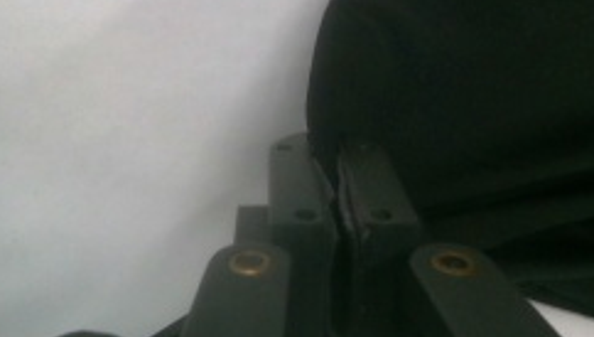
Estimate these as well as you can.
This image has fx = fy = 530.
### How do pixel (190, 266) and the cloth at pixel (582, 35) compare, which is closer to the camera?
Pixel (190, 266).

